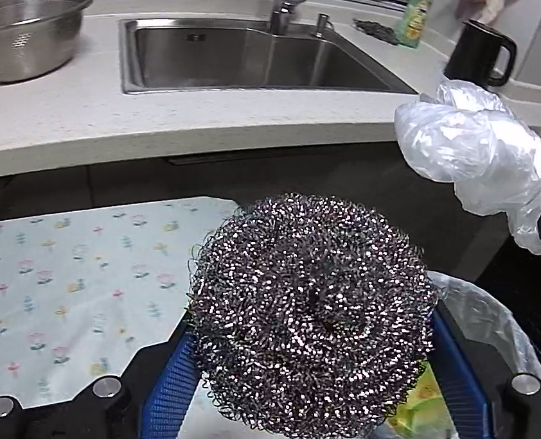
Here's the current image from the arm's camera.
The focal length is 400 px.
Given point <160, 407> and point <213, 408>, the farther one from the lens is point <213, 408>.
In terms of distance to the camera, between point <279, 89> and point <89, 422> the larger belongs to point <279, 89>.
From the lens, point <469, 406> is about 7.3 cm away.
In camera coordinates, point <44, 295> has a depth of 36.0 cm.
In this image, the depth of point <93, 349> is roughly 33.1 cm.
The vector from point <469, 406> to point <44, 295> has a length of 40.4 cm.
